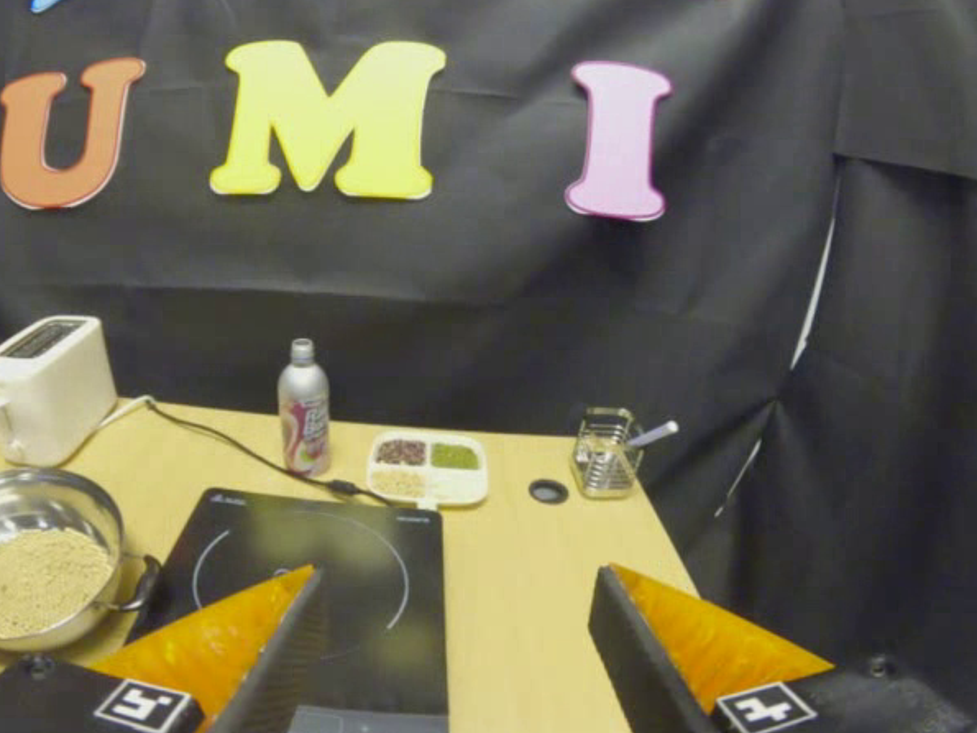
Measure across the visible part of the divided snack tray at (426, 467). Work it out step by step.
Actual size ≈ 15.8 cm
Edges: (366, 469), (486, 469)
Size in the image = 486 - 366 = 120 px
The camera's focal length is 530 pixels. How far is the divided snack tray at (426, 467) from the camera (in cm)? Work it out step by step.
Depth = focal length * actual size / size in the image = 530 * 15.8 / 120 = 69.8 cm
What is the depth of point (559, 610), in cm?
48.0
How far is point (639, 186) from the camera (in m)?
0.744
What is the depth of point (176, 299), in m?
0.804
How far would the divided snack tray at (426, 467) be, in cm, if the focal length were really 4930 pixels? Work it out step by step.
Depth = focal length * actual size / size in the image = 4930 * 15.8 / 120 = 649.1 cm
